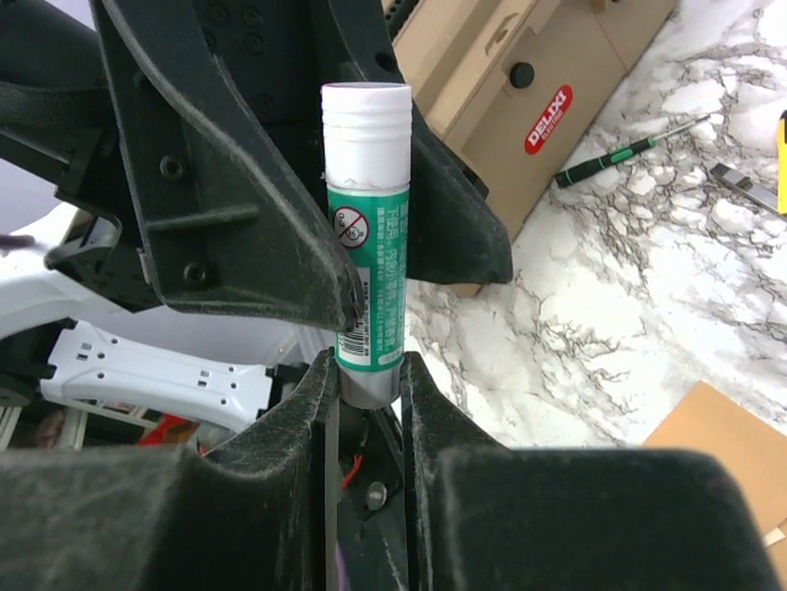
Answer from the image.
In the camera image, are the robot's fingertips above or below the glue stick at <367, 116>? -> Below
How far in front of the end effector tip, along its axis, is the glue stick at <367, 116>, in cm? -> About 0.9 centimeters
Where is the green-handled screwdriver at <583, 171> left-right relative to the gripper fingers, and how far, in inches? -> 8.1 inches to the right
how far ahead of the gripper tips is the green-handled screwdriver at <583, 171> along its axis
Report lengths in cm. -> About 35.2 centimeters
